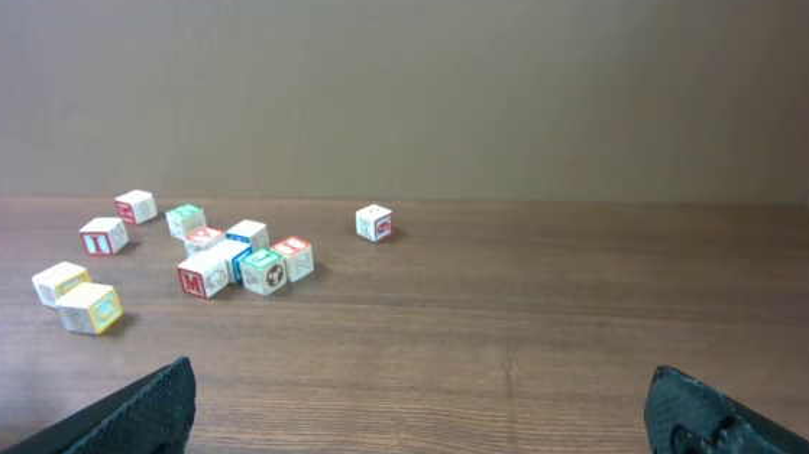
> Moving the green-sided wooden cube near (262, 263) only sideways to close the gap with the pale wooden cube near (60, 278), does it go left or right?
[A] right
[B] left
[B]
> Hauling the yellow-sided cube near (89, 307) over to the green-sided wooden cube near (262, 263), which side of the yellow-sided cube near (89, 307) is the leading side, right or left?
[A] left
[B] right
[B]
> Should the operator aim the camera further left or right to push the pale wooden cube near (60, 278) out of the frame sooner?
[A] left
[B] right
[B]
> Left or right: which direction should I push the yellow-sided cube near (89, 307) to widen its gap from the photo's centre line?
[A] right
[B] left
[B]
